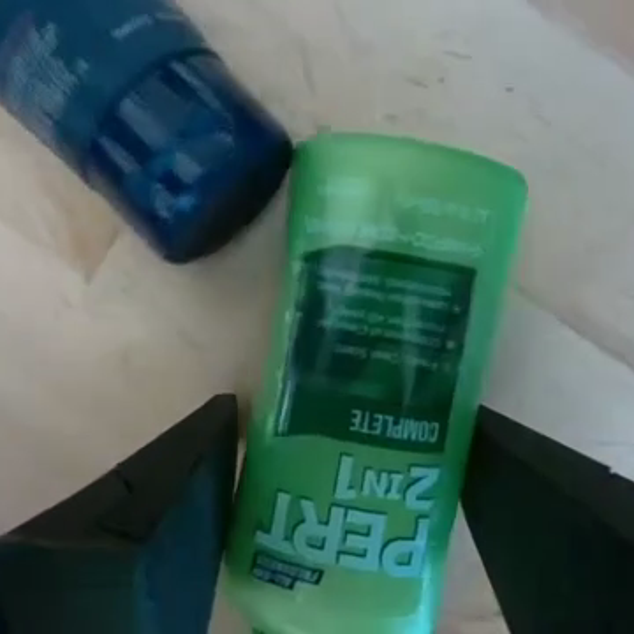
**Question:** With x set to the bright green packet at <386, 353>'s center column, would img[:, :x] contain the dark tube's center?
**Answer:** Yes

**Question:** In image pixel coordinates, with x growing rightward, does the dark tube have a smaller x value than the bright green packet at <386, 353>?
**Answer:** Yes

